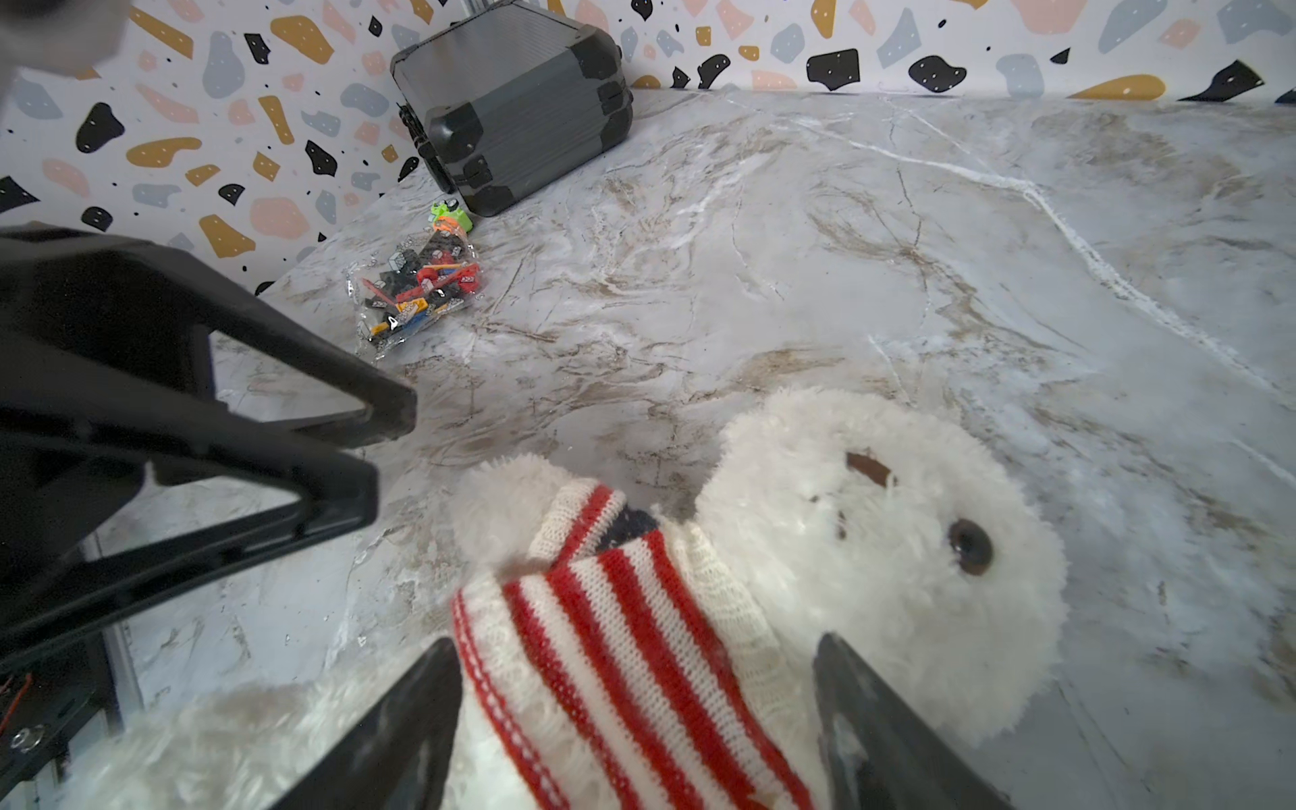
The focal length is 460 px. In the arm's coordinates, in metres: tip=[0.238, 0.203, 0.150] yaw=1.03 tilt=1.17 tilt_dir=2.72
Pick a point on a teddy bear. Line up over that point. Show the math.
Teddy bear: at (641, 628)
Going straight down, the gripper lands at: (676, 697)
Gap right in the picture ≈ -0.008 m
Gap up in the picture ≈ 0.017 m
Picture right, in the arm's axes = (cos(yaw), sin(yaw)) = (cos(1.03), sin(1.03)) = (0.515, 0.857)
Picture up, in the arm's axes = (-sin(yaw), cos(yaw)) = (-0.857, 0.515)
Move = gap right × picture right + gap up × picture up = -0.008 × (0.515, 0.857) + 0.017 × (-0.857, 0.515) = (-0.019, 0.002) m
Target = tip + move = (0.238, 0.203) + (-0.019, 0.002) = (0.219, 0.205) m
Length of the move = √((-0.019)² + 0.002²) = 0.019 m
Already lined up (within 0.02 m)? 0.019 < 0.02, so yes
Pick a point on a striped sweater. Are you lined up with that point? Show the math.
Striped sweater: at (628, 676)
Going straight down, the gripper lands at: (676, 697)
Gap right in the picture ≈ -0.013 m
Gap up in the picture ≈ 0.005 m
Picture right, in the arm's axes = (cos(yaw), sin(yaw)) = (cos(1.03), sin(1.03)) = (0.515, 0.857)
Picture up, in the arm's axes = (-sin(yaw), cos(yaw)) = (-0.857, 0.515)
Move = gap right × picture right + gap up × picture up = -0.013 × (0.515, 0.857) + 0.005 × (-0.857, 0.515) = (-0.011, -0.009) m
Target = tip + move = (0.238, 0.203) + (-0.011, -0.009) = (0.227, 0.194) m
Length of the move = √((-0.011)² + (-0.009)²) = 0.014 m
Lined up (within 0.02 m)? 0.014 < 0.02, so yes
